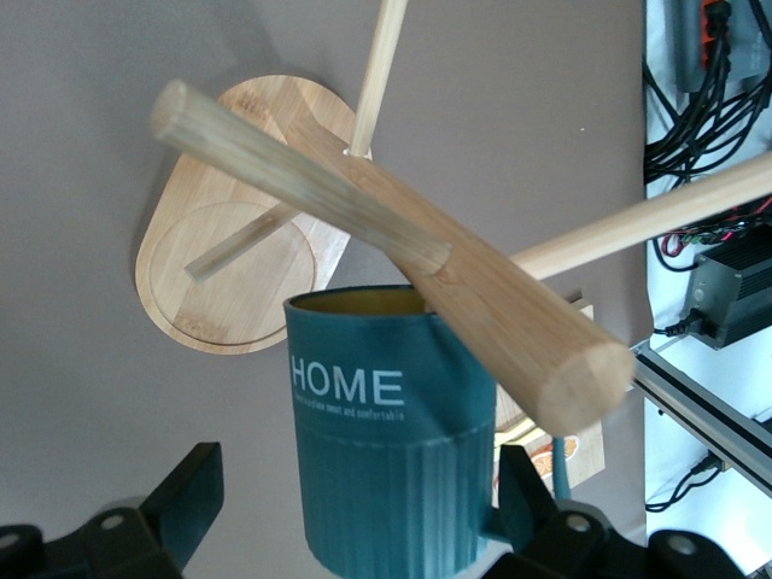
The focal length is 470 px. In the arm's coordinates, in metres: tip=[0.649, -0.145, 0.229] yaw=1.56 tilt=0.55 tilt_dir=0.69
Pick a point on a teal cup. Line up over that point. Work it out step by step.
Teal cup: pixel (395, 401)
Going straight down, the gripper lands at: (360, 471)
Gap right in the image ≈ 0.010 m
Gap up in the image ≈ 0.037 m
Image right, in the arm's axes = (cos(yaw), sin(yaw)) = (cos(1.56), sin(1.56)) = (0.011, 1.000)
Image up, in the arm's axes = (-sin(yaw), cos(yaw)) = (-1.000, 0.011)
Move = gap right * image right + gap up * image up = 0.010 * (0.011, 1.000) + 0.037 * (-1.000, 0.011) = (-0.037, 0.010) m
Target = tip + move = (0.649, -0.145) + (-0.037, 0.010) = (0.612, -0.135) m
Distance to move = sqrt((-0.037)^2 + 0.010^2) = 0.038 m
Lined up before moving (within 0.02 m)? 0.038 >= 0.02, so no
